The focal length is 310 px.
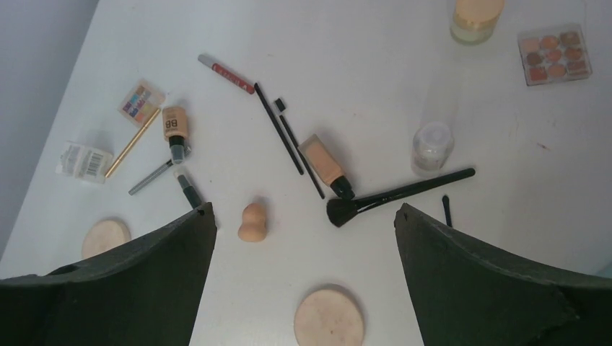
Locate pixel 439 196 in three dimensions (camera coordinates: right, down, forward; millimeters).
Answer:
(163, 29, 388)

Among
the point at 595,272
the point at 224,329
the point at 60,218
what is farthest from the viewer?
the point at 60,218

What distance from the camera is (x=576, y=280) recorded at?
63mm

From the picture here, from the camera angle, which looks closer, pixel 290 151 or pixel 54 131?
pixel 290 151

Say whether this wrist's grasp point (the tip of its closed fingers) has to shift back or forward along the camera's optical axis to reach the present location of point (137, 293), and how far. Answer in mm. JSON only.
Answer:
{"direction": "back", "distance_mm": 70}

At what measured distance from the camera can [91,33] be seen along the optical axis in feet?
2.15

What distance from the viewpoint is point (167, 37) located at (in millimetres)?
588

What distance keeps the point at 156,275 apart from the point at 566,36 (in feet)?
1.68

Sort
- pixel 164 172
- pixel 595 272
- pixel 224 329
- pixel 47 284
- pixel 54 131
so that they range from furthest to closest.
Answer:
pixel 54 131, pixel 164 172, pixel 224 329, pixel 595 272, pixel 47 284

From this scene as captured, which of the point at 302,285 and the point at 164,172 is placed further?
the point at 164,172

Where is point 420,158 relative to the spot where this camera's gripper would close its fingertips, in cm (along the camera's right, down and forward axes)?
(11.9, -3.3, 17.7)

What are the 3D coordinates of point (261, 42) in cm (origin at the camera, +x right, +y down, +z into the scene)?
(-7.9, -22.0, 52.3)

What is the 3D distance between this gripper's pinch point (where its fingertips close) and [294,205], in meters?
0.29

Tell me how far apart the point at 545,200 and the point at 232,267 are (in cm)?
40.5

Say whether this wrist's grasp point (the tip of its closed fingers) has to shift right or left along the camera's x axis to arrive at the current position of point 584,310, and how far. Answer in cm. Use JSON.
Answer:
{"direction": "right", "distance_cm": 4.6}

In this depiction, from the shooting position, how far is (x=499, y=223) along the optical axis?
0.36 m

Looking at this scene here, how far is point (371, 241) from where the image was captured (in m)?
0.40

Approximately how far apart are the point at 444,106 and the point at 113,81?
0.60 m

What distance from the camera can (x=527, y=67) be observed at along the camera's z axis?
391 mm

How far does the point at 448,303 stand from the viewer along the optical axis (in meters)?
0.09

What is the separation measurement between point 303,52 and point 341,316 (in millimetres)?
389

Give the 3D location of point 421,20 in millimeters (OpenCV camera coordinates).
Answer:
(164, -224, 452)

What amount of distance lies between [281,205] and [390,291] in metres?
0.18

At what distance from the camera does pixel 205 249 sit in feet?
0.43

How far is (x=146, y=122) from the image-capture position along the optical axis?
551 millimetres

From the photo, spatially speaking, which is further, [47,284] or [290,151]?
[290,151]

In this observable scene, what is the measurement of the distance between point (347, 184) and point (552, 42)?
315 millimetres
